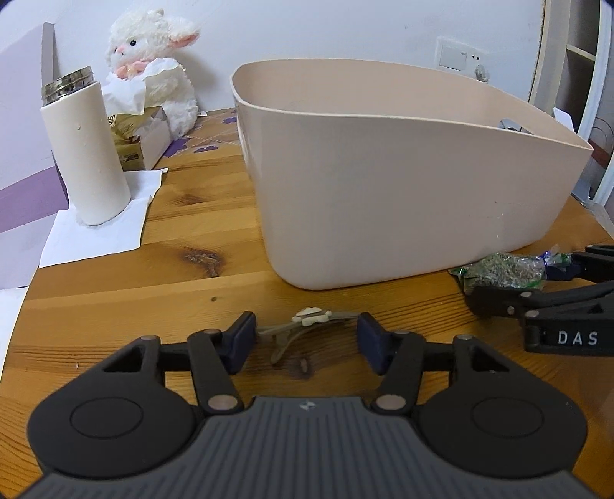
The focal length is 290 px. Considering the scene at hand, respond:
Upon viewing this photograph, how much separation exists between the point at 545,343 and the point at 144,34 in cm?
54.2

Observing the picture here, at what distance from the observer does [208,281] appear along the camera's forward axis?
191 millimetres

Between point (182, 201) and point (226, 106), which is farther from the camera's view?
point (226, 106)

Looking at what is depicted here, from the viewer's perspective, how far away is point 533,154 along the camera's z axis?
118 mm

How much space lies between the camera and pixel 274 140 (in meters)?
0.105

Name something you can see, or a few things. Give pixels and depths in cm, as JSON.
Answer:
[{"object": "pellet bag", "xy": [503, 271], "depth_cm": 16.8}]

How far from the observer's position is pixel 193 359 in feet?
0.260

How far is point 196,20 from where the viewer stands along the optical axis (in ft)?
1.155

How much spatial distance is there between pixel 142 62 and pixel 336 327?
43.0 centimetres

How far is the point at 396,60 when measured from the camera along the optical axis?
1.591 feet

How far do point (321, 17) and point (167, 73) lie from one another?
29.9cm

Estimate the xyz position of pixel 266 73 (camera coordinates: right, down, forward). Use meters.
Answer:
(-0.040, -0.168, 0.235)

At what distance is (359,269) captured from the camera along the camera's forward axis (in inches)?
6.64

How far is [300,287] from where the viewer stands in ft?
0.586

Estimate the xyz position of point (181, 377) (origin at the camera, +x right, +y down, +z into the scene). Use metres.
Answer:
(-0.071, 0.072, 0.138)

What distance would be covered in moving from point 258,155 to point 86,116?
7.62 inches

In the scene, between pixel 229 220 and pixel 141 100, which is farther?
pixel 141 100

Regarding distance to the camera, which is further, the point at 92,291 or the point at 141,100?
the point at 141,100
